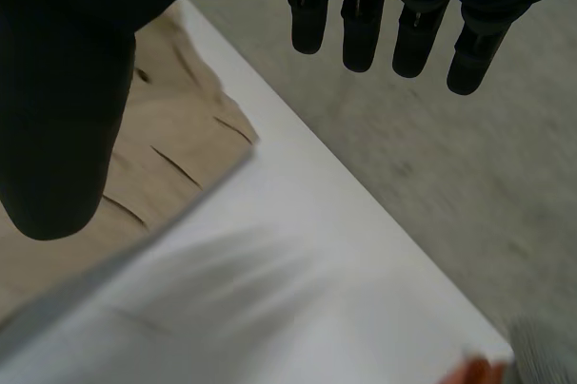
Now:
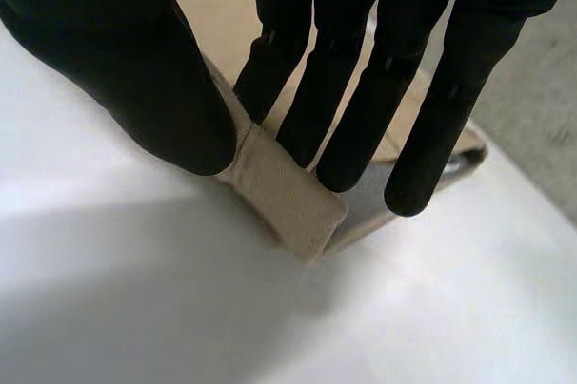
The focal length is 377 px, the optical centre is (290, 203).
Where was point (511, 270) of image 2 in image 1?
[332, 312]
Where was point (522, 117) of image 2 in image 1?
[373, 151]
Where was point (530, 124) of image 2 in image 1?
[380, 157]
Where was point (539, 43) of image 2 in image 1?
[381, 87]
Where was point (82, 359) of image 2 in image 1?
out of view
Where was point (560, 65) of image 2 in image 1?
[398, 107]
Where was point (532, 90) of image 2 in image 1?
[379, 128]
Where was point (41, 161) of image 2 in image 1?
out of view
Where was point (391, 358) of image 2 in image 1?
out of view
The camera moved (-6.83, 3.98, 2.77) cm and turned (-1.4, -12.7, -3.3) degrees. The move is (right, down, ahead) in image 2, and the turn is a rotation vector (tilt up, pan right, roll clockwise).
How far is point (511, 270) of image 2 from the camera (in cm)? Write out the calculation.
Match in image 1: (332, 312)
Lens distortion: small
Corrected for the turn = (332, 312) rotated by (1.4, 12.7, 3.3) degrees = (413, 312)
Disparity in x = 413 - 511 = -98 px
Pixels from centre = 413 - 290 = 123 px
Depth = (focal length * move right - pixels from centre * move ahead) / disparity = (377 * (-6.83) - 123 * 2.77) / (-98) = (-2574.91 - 340.71) / (-98) = -2915.62 / (-98) = 29.8 cm
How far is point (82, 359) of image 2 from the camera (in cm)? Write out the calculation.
Match in image 1: out of view, so can't triangulate
Depth by eye ~ 10.0 cm
